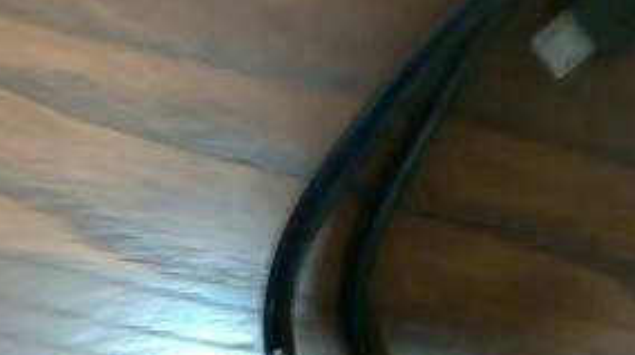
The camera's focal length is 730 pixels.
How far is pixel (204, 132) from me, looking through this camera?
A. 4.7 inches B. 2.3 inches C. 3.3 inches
A
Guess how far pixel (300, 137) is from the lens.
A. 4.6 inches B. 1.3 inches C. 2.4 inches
A
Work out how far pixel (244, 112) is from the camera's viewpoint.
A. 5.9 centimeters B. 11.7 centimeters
B
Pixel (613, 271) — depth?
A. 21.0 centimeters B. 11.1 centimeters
B
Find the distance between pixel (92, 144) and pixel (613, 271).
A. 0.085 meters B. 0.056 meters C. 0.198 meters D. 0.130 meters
A
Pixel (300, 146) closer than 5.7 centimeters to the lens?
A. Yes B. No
B
